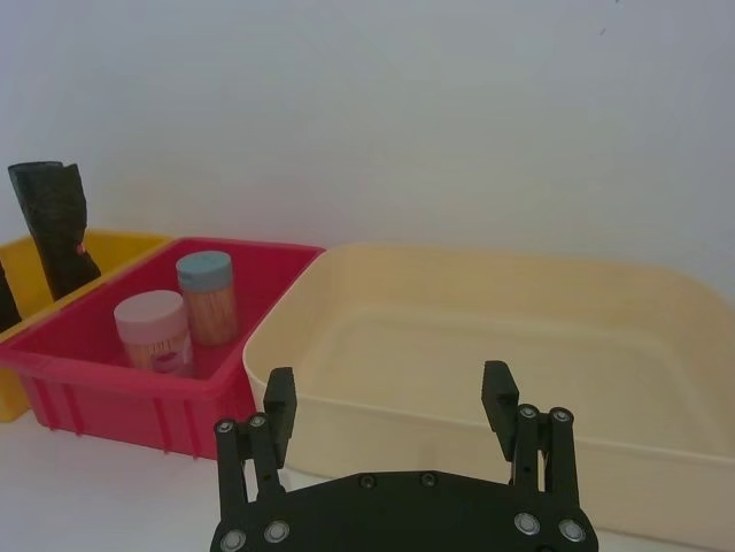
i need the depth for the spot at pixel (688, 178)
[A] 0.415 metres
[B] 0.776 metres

[A]

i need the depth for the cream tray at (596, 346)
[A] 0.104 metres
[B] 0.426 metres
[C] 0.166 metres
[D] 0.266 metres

[B]

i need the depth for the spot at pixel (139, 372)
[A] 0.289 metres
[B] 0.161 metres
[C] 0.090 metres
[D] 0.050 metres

[A]

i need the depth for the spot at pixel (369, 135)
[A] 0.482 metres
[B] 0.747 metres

[A]

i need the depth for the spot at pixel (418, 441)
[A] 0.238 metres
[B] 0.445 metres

[A]

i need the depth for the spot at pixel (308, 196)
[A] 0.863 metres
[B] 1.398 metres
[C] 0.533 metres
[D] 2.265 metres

[C]

